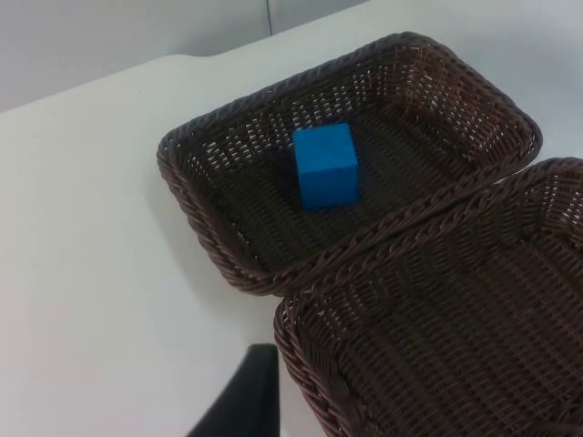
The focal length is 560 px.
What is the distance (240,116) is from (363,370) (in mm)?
247

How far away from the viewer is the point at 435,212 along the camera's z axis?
0.43m

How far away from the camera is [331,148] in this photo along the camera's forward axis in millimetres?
470

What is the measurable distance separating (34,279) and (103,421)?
151mm

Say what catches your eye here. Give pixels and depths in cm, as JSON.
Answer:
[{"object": "blue cube", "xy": [325, 164], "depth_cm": 46.1}]

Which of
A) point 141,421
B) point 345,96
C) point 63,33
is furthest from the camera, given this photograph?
point 63,33

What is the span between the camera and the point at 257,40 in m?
0.70

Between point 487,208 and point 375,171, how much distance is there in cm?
12.0

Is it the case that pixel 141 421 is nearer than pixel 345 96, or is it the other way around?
pixel 141 421

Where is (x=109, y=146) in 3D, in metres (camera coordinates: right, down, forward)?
(-0.193, -0.086, 0.584)

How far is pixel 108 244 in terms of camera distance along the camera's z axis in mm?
512

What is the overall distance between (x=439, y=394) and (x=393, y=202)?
17.4 cm

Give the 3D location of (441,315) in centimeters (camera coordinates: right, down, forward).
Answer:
(11.5, 6.8, 44.1)

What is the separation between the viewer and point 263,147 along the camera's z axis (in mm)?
534

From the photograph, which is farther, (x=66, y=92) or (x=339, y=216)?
(x=66, y=92)

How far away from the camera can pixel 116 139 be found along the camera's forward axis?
588 mm

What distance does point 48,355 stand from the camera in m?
0.45

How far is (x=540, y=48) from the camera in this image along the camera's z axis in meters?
0.63
